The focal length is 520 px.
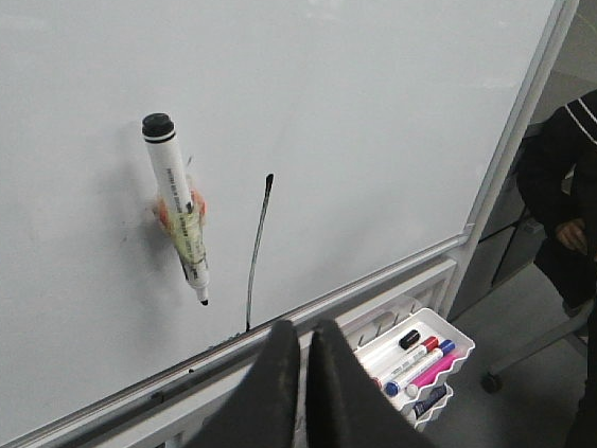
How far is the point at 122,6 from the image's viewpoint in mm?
226

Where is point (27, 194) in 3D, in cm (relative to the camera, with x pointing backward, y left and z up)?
(-23.6, 12.1, 1.3)

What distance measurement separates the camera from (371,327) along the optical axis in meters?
0.65

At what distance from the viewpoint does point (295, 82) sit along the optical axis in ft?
1.06

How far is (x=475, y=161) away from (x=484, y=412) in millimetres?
1290

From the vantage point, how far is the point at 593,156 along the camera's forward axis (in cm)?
144.3

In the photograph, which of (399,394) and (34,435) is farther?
(399,394)

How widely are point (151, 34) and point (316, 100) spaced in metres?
0.13

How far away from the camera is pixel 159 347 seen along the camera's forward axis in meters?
0.35

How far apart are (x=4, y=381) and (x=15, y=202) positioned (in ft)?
0.34

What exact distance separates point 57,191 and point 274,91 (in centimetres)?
13.6

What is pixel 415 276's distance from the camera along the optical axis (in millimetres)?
668

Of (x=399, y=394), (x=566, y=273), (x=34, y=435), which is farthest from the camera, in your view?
(x=566, y=273)

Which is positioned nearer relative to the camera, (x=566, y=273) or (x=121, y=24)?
(x=121, y=24)

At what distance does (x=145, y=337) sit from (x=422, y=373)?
414 millimetres

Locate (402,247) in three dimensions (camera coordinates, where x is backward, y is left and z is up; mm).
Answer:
(-575, -115, -26)

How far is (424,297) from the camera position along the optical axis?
738 mm

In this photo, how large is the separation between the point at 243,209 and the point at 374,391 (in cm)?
27.0

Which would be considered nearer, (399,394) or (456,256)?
(399,394)

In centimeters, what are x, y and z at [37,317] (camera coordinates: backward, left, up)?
(-27.2, 13.2, -4.7)

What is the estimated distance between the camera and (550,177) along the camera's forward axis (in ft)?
5.19

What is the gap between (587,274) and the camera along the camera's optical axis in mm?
1461

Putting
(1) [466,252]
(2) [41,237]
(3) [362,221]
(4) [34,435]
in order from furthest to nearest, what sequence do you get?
(1) [466,252], (3) [362,221], (4) [34,435], (2) [41,237]
